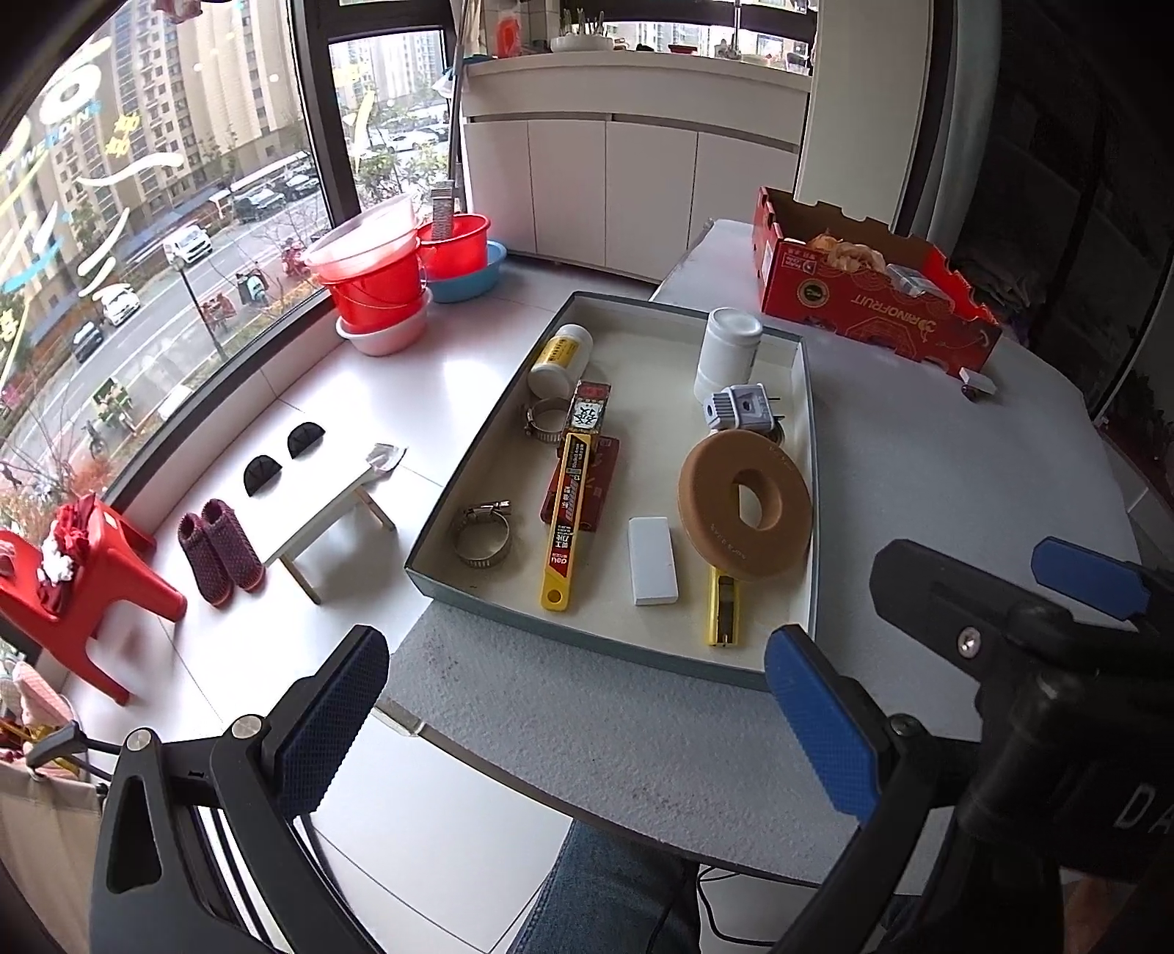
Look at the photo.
<question>If the grey plug adapter were pushed straight toward the pill bottle near (560,360), which way would it move from the camera's view, left or right?
(A) right
(B) left</question>
<answer>B</answer>
<question>Suppose the picture is spun 180°: on which side of the grey plug adapter does the pill bottle near (560,360) land, right or left?
(A) right
(B) left</question>
<answer>A</answer>
<question>Should a planner that only sees the right half of the picture be able to grasp the red cardboard fruit box near (866,294)?
(A) yes
(B) no</question>
<answer>A</answer>
